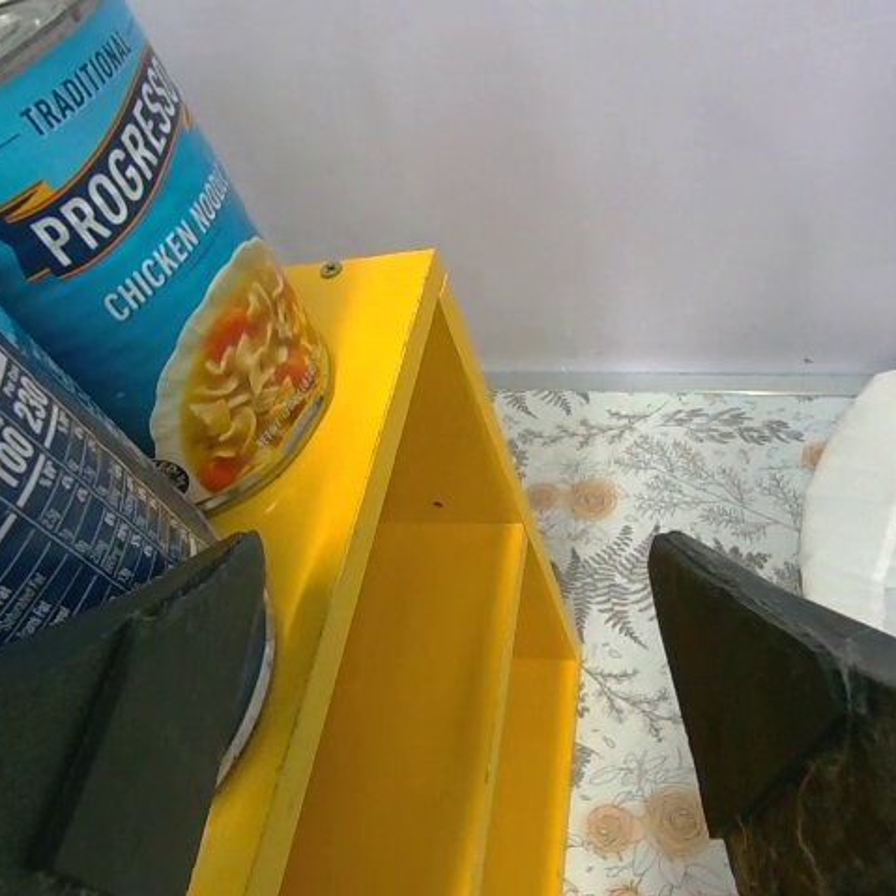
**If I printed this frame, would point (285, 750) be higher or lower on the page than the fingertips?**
lower

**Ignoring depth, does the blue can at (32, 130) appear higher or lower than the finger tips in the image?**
higher

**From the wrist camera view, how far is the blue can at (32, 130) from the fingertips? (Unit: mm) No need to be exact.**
approx. 108 millimeters

